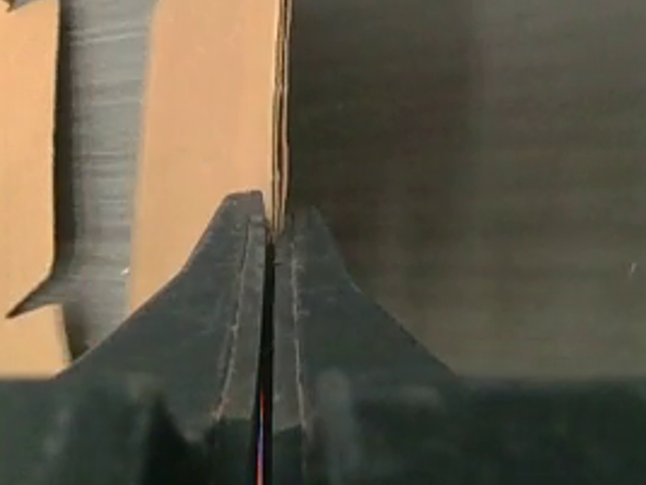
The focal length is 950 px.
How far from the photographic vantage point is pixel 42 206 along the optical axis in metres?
0.48

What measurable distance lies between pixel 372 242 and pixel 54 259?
0.617 feet

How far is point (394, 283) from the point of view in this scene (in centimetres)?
37.7

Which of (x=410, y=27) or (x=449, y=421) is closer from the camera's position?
(x=449, y=421)

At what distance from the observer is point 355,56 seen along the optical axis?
0.39m

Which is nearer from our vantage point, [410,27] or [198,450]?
[198,450]

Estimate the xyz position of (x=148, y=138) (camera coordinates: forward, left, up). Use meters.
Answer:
(0.443, 0.083, 0.049)

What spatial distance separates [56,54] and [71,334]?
14.8cm

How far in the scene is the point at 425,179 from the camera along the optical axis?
0.37 meters

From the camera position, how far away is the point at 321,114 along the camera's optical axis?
40.2 cm

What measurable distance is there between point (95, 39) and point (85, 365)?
432 millimetres

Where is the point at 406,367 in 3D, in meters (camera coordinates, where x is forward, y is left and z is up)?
(0.086, -0.007, -0.011)

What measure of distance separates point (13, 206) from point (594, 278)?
0.31 meters

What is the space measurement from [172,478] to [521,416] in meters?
0.02

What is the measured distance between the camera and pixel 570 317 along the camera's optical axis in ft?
1.10

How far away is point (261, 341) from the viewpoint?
0.312 feet

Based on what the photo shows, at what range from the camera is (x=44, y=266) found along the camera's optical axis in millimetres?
473

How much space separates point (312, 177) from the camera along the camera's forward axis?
402 millimetres

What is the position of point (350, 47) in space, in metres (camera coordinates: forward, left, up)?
(0.395, -0.012, 0.083)

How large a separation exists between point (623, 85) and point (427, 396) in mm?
316
